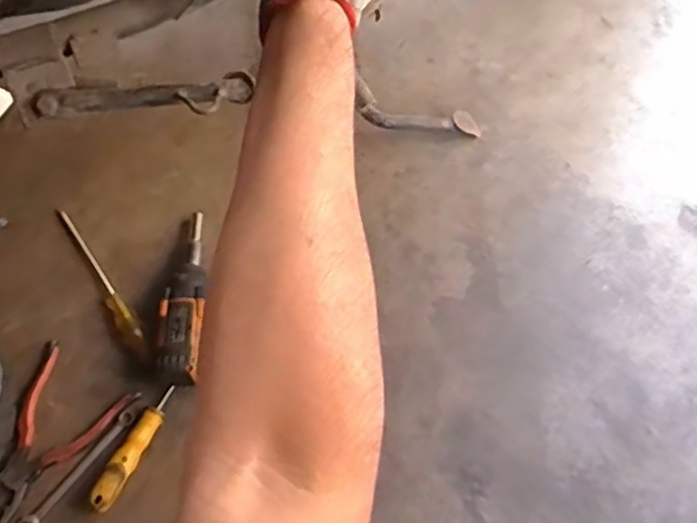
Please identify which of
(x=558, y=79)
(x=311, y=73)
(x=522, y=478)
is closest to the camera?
(x=311, y=73)

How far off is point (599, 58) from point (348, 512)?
86.0 cm

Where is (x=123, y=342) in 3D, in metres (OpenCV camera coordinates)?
(-0.264, 0.095, 0.740)

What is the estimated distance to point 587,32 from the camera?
0.943 metres

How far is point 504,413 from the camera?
748mm

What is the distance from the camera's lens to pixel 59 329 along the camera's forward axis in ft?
2.490

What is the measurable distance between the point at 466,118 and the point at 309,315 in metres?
0.646

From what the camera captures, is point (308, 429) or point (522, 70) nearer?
point (308, 429)

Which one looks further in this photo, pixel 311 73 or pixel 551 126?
pixel 551 126

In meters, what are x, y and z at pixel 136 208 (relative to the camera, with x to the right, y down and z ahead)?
(-0.277, -0.069, 0.814)

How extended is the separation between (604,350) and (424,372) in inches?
8.92

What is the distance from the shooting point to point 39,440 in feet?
2.328

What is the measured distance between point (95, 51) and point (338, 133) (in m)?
0.455

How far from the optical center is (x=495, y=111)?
88.2 cm

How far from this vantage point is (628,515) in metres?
0.718

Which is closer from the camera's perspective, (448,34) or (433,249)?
(433,249)

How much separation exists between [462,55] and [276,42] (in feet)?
2.103

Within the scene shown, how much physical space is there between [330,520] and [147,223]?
628mm

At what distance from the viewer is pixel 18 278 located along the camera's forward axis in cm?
78.1

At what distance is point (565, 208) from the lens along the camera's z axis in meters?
0.848

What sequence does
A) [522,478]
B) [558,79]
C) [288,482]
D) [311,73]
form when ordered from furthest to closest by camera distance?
[558,79] > [522,478] > [311,73] > [288,482]

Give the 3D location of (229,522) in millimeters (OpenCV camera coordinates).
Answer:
(-46, 100, 246)

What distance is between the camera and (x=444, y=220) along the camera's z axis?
2.722ft
